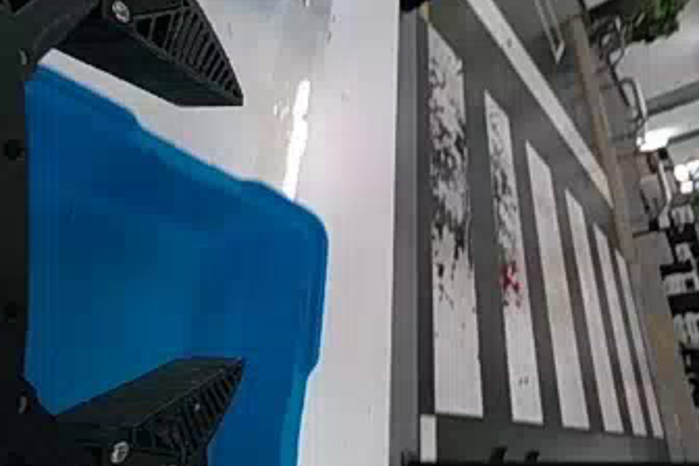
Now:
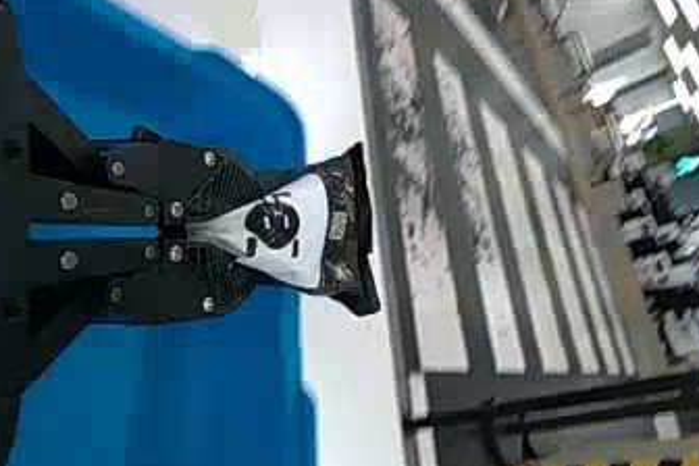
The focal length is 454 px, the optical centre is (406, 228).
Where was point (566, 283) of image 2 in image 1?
[597, 335]
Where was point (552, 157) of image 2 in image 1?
[597, 200]
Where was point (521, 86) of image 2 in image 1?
[572, 127]
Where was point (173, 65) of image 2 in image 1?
[221, 195]
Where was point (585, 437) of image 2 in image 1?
out of view
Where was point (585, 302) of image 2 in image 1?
[616, 357]
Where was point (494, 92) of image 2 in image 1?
[541, 133]
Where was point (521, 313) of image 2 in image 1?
[544, 362]
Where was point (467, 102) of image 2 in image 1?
[512, 144]
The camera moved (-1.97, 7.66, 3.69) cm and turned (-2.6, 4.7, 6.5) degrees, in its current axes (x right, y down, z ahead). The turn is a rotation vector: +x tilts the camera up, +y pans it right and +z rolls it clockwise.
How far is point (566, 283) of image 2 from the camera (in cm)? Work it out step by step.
Match in image 1: (597, 335)
Lens distortion: small
With the camera's turn undone = (597, 335) rotated by (2.6, -4.7, -6.5) degrees = (562, 291)
Shift in y = 291 - 283 = 8 px, too small to triangulate
Depth by eye ≈ 415.8 cm
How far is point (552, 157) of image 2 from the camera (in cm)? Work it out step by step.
Match in image 1: (597, 200)
Lens distortion: small
With the camera's turn undone = (597, 200) rotated by (2.6, -4.7, -6.5) degrees = (550, 162)
Shift in y = 162 - 157 = 5 px, too small to triangulate
Depth by eye ≈ 560.9 cm
